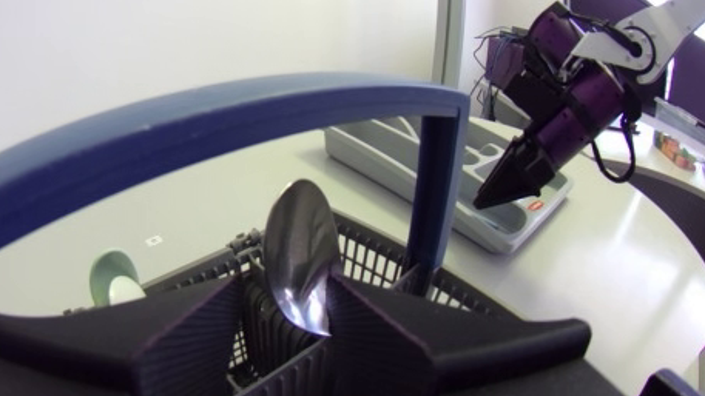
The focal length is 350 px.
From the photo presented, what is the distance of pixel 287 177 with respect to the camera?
493mm

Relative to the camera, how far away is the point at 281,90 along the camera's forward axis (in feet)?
0.201

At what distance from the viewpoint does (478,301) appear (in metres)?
0.161

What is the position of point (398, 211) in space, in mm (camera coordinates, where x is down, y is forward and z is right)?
(17, 440, 59)

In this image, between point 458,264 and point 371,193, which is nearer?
point 458,264

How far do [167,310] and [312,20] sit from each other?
2.676 feet

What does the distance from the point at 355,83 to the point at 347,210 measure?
36.3cm

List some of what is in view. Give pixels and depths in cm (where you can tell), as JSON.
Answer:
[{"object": "metal spoon", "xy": [301, 253], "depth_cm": 10.8}, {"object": "organizer", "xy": [398, 147], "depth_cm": 53.8}, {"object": "pale green utensil", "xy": [114, 276]}]

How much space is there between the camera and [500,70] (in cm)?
119.3

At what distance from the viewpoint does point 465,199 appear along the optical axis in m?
0.462

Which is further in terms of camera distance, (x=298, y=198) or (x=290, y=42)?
(x=290, y=42)

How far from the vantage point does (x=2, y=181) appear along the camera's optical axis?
0.028 m

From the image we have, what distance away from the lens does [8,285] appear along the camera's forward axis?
22.9 cm

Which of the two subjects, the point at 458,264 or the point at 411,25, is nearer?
the point at 458,264

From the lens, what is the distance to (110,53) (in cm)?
43.6

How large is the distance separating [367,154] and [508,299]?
262mm

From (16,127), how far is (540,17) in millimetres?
717

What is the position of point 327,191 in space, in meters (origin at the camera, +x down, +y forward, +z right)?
(-0.008, 0.469, -0.033)
